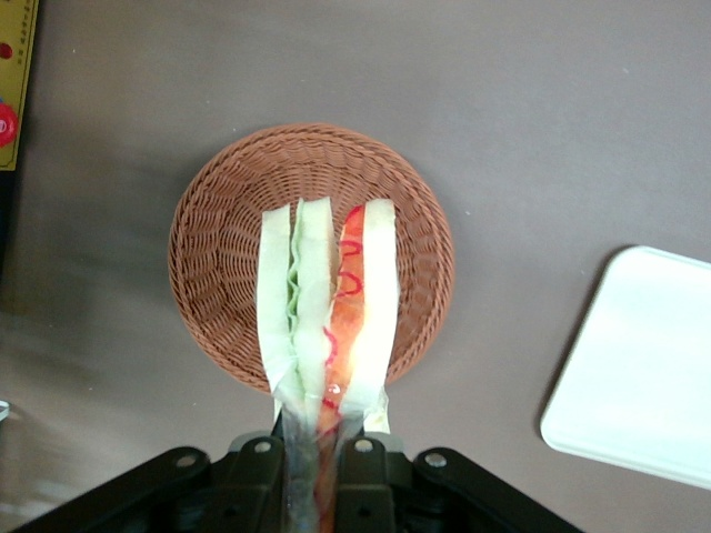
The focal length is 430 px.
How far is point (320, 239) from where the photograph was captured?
155 mm

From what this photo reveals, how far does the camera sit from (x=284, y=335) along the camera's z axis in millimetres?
137

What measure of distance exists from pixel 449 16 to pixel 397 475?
447 millimetres

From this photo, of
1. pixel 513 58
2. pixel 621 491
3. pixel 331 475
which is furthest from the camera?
pixel 621 491

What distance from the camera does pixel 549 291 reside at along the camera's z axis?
49.2 centimetres

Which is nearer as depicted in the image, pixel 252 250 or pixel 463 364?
pixel 252 250

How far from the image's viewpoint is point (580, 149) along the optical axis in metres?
0.451

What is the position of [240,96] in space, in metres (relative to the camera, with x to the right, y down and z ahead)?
(-0.124, -0.186, 0.452)

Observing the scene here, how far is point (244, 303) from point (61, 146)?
265 mm

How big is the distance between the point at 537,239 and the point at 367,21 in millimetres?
291

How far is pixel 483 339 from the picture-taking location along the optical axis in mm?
511

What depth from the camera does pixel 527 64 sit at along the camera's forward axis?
0.433 m

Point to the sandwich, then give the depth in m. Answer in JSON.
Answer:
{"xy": [328, 300], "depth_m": 0.141}

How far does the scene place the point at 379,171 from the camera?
42.5 centimetres

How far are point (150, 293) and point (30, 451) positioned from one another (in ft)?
0.981

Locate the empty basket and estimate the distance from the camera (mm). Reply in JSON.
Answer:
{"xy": [217, 250], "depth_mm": 483}

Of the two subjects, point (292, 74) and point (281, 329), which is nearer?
point (281, 329)

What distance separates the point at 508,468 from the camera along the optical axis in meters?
0.556

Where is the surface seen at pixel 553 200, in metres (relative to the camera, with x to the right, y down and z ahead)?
(0.212, -0.078, 0.466)
